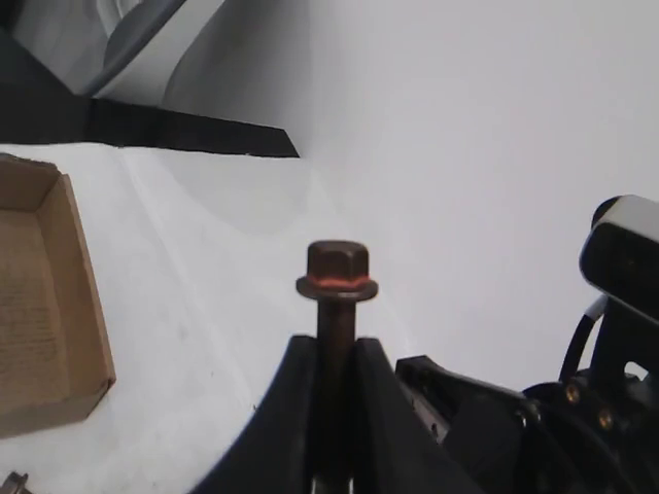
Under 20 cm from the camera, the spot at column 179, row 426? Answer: no
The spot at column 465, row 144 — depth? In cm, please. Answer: 52.1 cm
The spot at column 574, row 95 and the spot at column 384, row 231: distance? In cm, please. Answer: 23.7 cm
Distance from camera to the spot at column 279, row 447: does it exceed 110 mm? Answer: no
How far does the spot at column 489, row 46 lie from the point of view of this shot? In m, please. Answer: 0.489 m
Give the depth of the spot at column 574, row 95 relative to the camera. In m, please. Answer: 0.447 m
